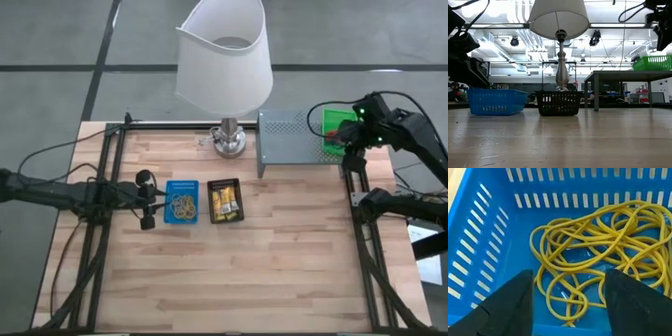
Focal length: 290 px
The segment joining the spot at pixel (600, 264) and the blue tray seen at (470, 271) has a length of 81 millimetres.
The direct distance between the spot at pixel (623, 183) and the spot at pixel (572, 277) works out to 67 millimetres.
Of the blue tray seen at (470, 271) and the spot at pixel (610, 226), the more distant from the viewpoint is the spot at pixel (610, 226).
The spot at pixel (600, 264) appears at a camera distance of 188 millimetres.
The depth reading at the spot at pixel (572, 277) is 185 millimetres.
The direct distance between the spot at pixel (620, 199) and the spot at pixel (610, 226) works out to 19 millimetres.
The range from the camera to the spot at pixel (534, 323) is 176 millimetres.
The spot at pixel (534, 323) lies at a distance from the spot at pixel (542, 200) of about 84 millimetres.
